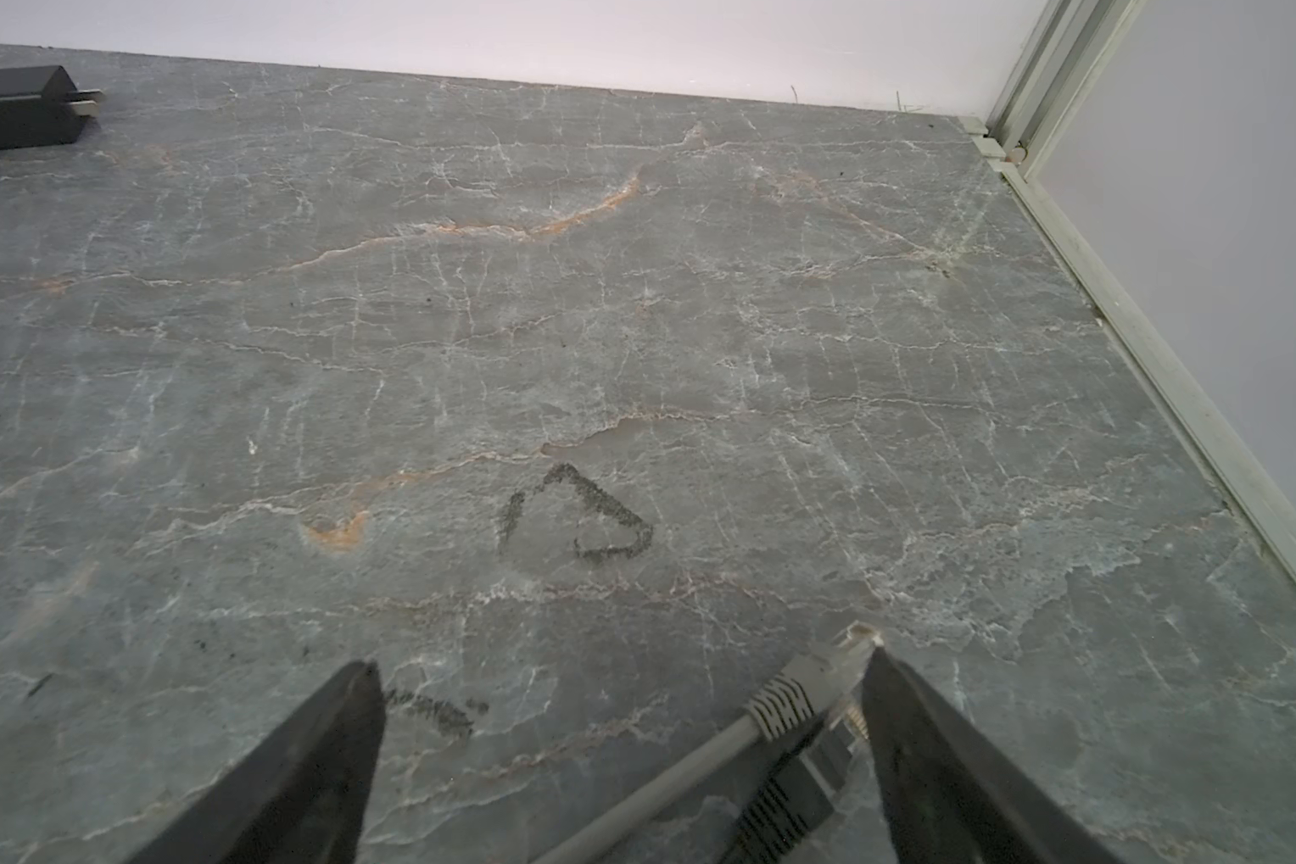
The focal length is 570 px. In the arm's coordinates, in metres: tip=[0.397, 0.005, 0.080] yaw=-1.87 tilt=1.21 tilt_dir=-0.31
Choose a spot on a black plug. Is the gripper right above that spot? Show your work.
Black plug: at (791, 795)
Where the gripper would land: (610, 776)
Offset right in the image ≈ 0.044 m
Offset up in the image ≈ -0.005 m
Image right, in the arm's axes = (cos(yaw), sin(yaw)) = (cos(-1.87), sin(-1.87)) = (-0.295, -0.956)
Image up, in the arm's axes = (-sin(yaw), cos(yaw)) = (0.956, -0.295)
Move = offset right × image right + offset up × image up = 0.044 × (-0.295, -0.956) + (-0.005) × (0.956, -0.295) = (-0.018, -0.041) m
Target = tip + move = (0.397, 0.005) + (-0.018, -0.041) = (0.379, -0.036) m
Length of the move = √((-0.018)² + (-0.041)²) = 0.045 m
Lined up (within 0.02 m)? 0.045 ≥ 0.02, so no
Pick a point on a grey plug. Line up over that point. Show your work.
Grey plug: at (823, 677)
Where the gripper would land: (610, 776)
Offset right in the image ≈ 0.060 m
Offset up in the image ≈ 0.022 m
Image right, in the arm's axes = (cos(yaw), sin(yaw)) = (cos(-1.87), sin(-1.87)) = (-0.295, -0.956)
Image up, in the arm's axes = (-sin(yaw), cos(yaw)) = (0.956, -0.295)
Move = offset right × image right + offset up × image up = 0.060 × (-0.295, -0.956) + 0.022 × (0.956, -0.295) = (0.003, -0.064) m
Target = tip + move = (0.397, 0.005) + (0.003, -0.064) = (0.400, -0.059) m
Length of the move = √(0.003² + (-0.064)²) = 0.064 m
Lined up already (within 0.02 m)? 0.064 ≥ 0.02, so no
